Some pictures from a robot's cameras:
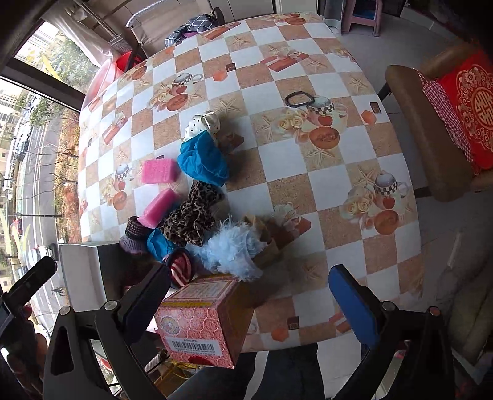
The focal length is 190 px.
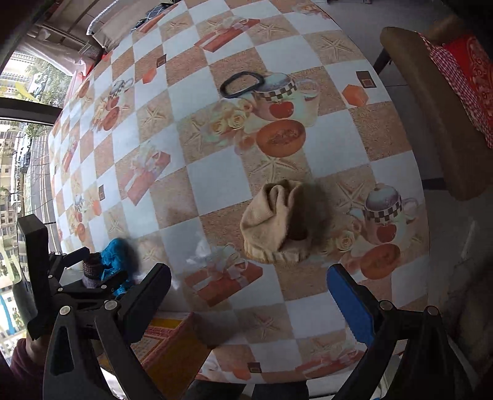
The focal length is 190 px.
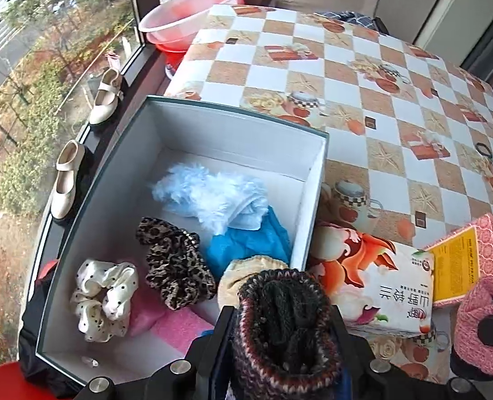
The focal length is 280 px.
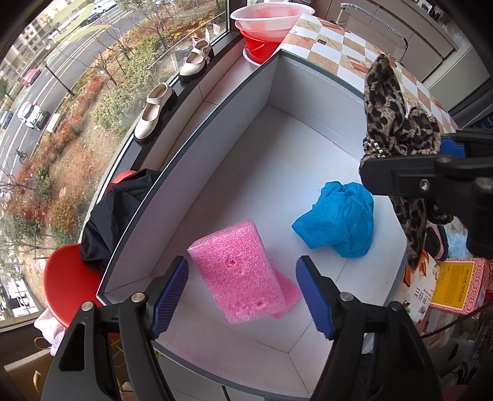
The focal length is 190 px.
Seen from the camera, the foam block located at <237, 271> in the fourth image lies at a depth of one hundred eight millimetres.
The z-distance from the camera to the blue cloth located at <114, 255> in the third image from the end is two hundred twenty-six millimetres.
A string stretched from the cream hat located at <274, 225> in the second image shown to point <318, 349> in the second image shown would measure one hundred ninety-four millimetres.
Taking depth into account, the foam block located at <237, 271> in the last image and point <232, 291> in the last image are thirteen millimetres apart.
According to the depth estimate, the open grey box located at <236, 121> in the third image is two hundred ninety-one millimetres from the camera.
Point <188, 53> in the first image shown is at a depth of three hundred twenty-five millimetres.
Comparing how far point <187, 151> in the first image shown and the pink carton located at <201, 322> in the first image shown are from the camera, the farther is point <187, 151> in the first image shown.
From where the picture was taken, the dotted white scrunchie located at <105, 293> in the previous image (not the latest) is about two hundred twenty-eight millimetres away.
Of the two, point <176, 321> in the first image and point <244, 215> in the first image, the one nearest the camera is point <176, 321> in the first image.
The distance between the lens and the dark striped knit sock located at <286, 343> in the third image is eighty millimetres.
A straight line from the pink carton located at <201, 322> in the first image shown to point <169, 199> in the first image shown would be two hundred millimetres long.
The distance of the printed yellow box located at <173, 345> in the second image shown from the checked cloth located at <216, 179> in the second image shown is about two hundred three millimetres.
